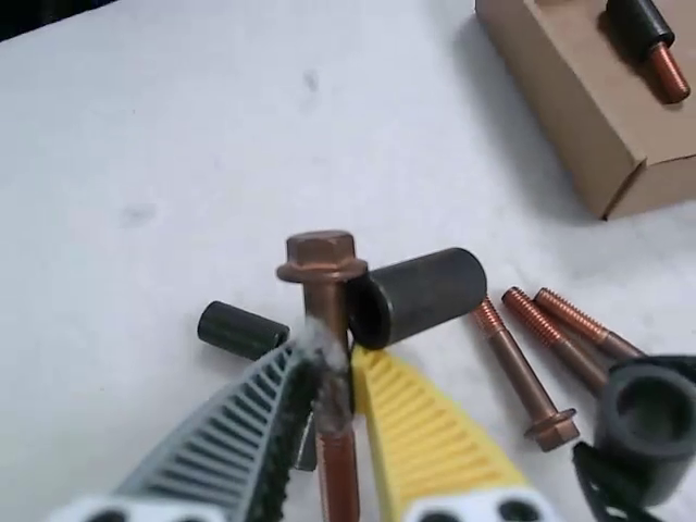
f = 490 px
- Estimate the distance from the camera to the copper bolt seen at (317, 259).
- Relative to the camera, the copper bolt seen at (317, 259) sits at a depth of 4.2 in.
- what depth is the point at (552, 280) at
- In camera coordinates, the point at (552, 280) has a depth of 8.5 in.
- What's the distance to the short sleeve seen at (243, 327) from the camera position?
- The range from the camera to the short sleeve seen at (243, 327) is 7.8 in.
